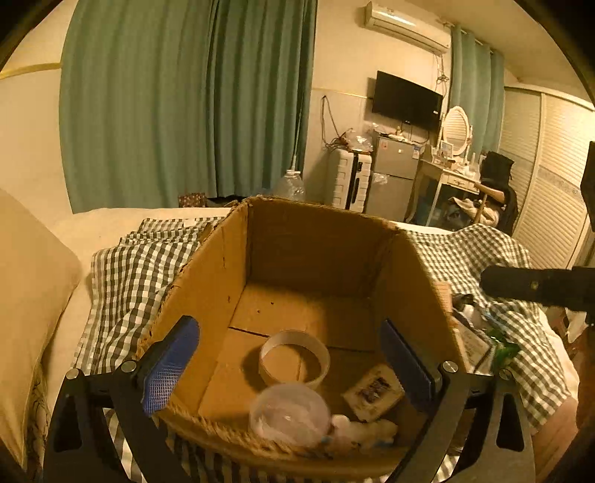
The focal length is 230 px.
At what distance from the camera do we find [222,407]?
196mm

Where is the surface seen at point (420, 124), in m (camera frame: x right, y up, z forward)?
(1.147, 1.118, 1.560)

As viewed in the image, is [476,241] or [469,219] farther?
[469,219]

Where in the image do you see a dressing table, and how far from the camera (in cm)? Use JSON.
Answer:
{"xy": [450, 178], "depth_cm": 142.8}

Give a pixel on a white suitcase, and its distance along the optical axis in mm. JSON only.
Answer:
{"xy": [349, 182], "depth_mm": 1575}

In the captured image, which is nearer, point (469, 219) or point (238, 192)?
point (469, 219)

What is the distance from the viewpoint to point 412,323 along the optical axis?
211 millimetres

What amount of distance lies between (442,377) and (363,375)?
215mm

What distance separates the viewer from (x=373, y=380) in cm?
20.1

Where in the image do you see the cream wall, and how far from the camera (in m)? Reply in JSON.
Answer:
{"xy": [345, 74], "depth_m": 1.421}

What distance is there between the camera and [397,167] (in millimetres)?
1530

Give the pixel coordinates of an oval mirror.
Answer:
(455, 130)

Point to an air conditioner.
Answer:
[405, 27]

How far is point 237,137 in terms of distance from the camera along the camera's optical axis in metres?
1.648

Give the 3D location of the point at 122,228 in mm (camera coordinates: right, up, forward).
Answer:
(-423, 55, 456)

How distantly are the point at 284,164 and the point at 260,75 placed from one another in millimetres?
812

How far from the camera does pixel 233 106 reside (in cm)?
151.6

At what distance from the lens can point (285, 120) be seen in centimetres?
164.0

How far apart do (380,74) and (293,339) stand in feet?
6.660

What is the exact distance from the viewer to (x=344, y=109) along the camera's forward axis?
5.222 feet

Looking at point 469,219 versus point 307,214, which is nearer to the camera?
point 307,214

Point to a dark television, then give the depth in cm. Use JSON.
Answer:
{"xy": [407, 100], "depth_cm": 144.6}

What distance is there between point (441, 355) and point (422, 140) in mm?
2138
